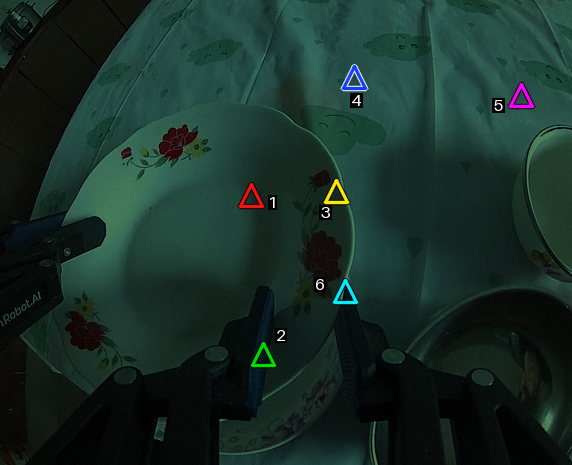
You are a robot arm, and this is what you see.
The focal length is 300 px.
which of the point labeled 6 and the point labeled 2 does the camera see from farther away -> The point labeled 6.
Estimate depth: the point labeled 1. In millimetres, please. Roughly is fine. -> 168 millimeters.
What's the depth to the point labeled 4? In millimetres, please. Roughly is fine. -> 231 millimeters.
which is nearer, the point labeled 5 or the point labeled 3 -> The point labeled 3.
